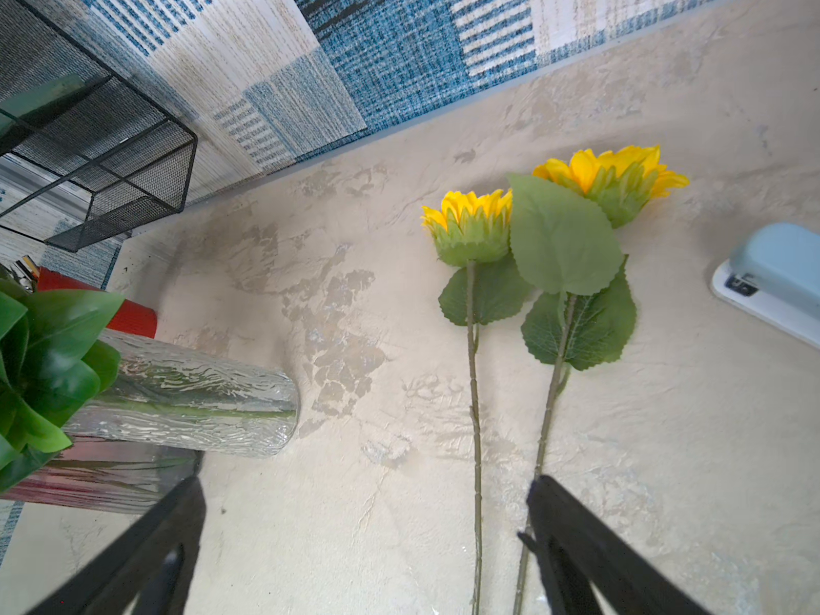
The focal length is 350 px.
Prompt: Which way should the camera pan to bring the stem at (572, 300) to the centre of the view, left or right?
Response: right

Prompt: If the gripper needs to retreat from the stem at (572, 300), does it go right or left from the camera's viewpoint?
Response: left

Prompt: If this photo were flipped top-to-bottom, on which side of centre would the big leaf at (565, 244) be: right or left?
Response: right

